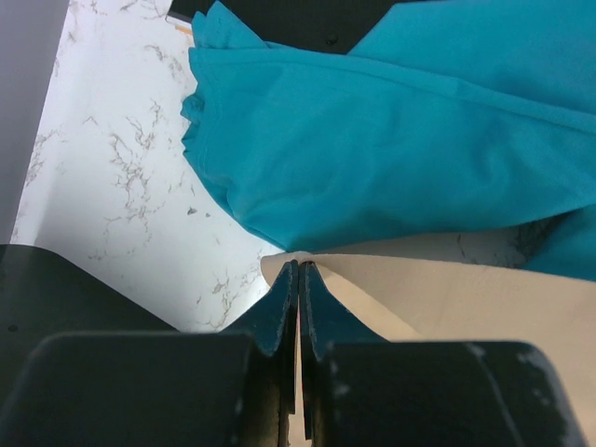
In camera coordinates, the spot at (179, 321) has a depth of 0.31 meters.
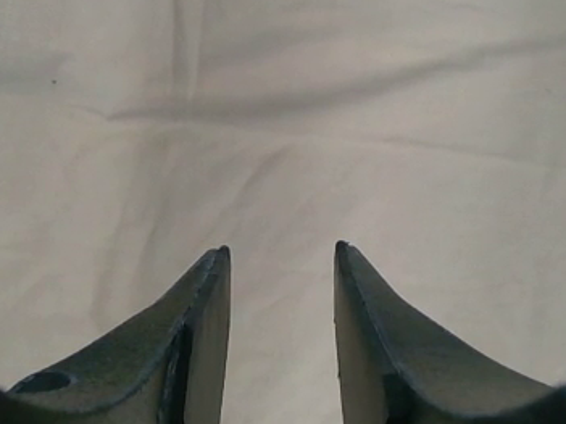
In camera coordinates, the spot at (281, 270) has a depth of 0.36 meters.
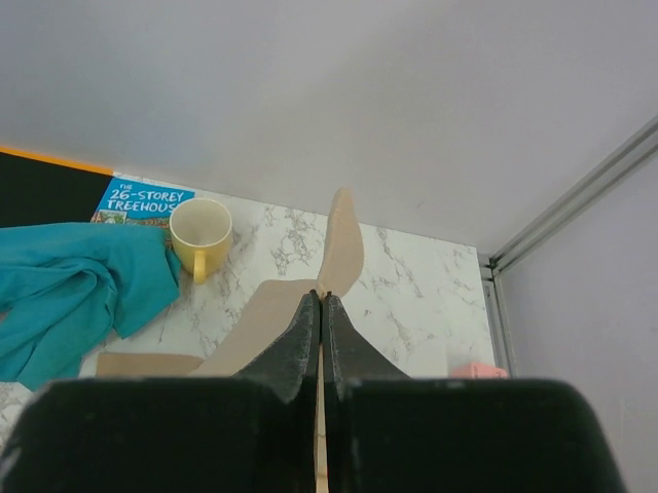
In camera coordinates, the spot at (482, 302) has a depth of 0.71 meters.
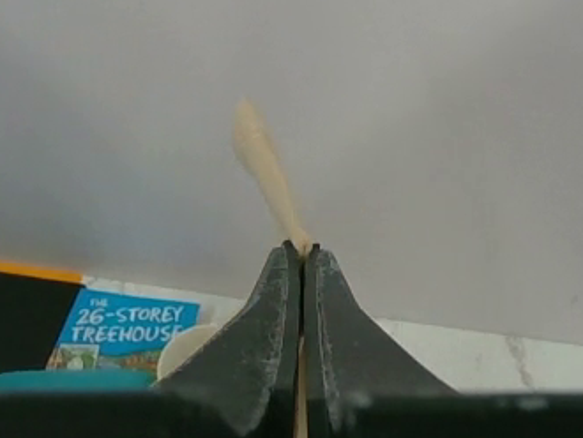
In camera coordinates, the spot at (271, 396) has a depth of 0.08 meters.
